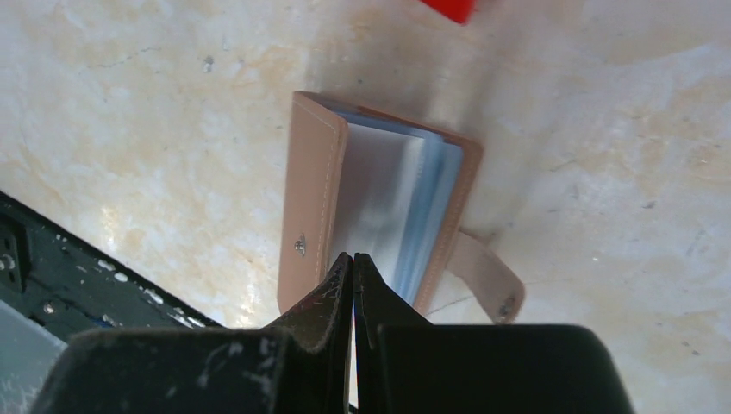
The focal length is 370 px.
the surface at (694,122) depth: 13 cm.
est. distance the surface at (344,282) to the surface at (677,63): 13 cm.
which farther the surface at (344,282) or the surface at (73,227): The surface at (73,227).
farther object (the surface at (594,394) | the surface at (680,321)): The surface at (680,321).
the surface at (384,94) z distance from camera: 16 cm.
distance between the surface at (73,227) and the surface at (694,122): 37 cm.
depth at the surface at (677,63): 12 cm.
